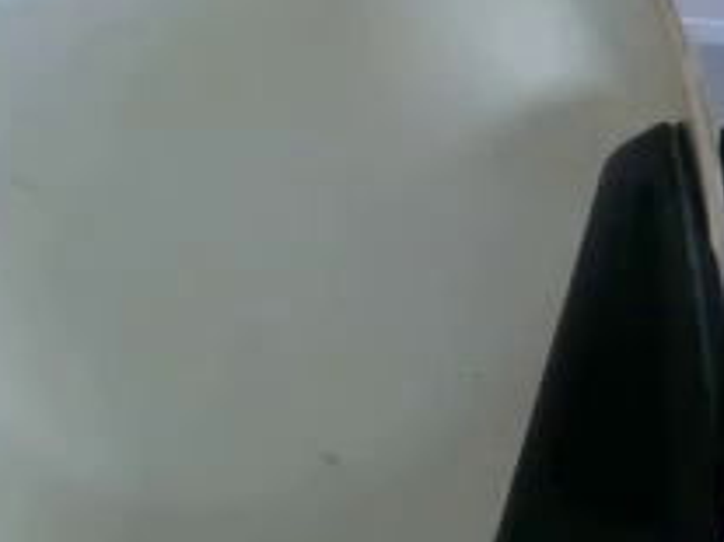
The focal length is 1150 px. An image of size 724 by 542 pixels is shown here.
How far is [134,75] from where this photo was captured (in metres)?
0.25

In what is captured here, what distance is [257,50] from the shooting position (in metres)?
0.23

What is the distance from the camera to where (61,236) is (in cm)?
25.1

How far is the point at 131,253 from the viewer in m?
0.24

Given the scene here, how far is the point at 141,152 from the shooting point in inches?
9.73

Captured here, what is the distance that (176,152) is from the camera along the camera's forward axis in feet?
0.80
